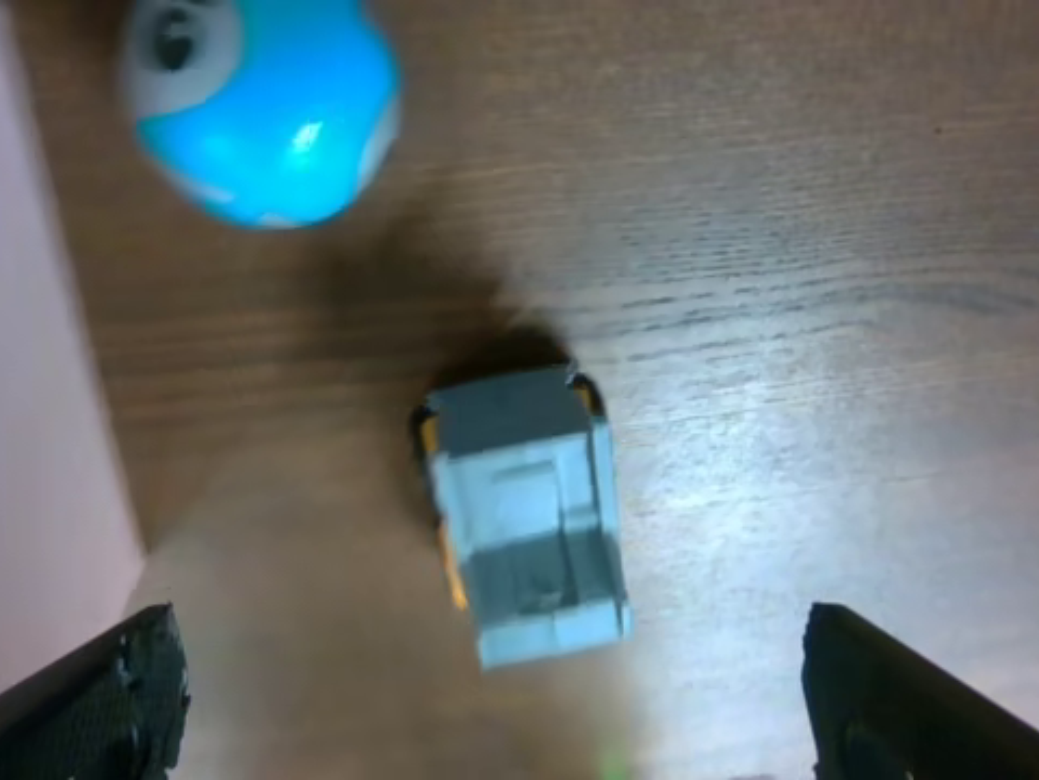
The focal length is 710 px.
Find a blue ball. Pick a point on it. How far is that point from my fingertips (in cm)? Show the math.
Where the fingertips would meet: at (474, 645), depth ≈ 9.5 cm
Blue ball: at (258, 76), depth ≈ 13.8 cm
Ahead = object depth - fingertip depth = 13.8 - 9.5 = 4.3 cm
Right of the fingertips ≈ -4.3 cm
Down from the fingertips ≈ -9.6 cm
Total distance = √(ahead² + right² + down²) = √(4.3² + (-4.3)² + (-9.6)²) = 11.4 cm
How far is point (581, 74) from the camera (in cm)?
19.8
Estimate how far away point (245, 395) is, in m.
0.234
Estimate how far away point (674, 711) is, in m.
0.348
